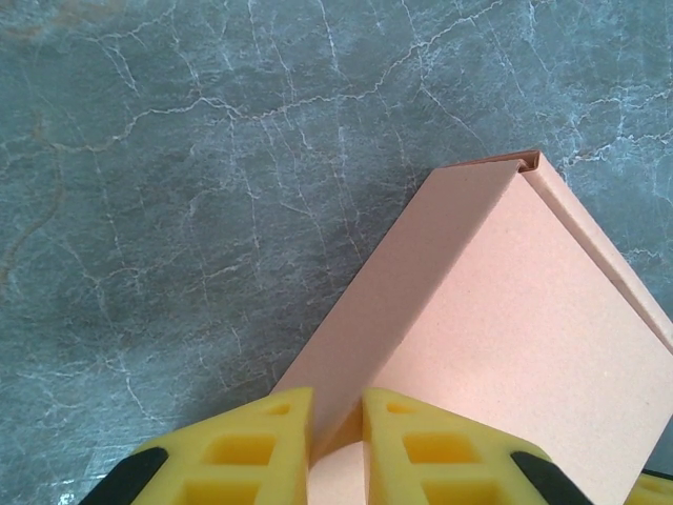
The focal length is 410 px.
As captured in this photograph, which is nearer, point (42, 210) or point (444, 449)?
point (444, 449)

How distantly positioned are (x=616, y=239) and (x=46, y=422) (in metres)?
0.215

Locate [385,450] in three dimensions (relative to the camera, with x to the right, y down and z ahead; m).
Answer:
(0.008, 0.031, 0.064)

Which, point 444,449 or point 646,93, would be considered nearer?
point 444,449

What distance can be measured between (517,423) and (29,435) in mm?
127

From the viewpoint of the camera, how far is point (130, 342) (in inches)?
4.36

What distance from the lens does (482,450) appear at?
6.5 cm

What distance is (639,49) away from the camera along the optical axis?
6.65 inches

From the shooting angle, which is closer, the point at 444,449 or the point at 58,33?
the point at 444,449

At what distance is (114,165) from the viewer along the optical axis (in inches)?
4.11

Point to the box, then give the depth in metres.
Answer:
(505, 316), 0.103 metres

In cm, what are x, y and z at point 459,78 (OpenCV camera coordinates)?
(4.3, -5.9, 13.9)

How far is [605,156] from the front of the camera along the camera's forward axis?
16.9cm

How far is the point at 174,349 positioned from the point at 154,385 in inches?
0.44

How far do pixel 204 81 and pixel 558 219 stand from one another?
0.331 ft

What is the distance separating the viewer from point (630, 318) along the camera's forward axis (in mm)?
123

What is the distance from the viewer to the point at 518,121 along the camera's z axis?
5.91 inches

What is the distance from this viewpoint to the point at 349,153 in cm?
12.7
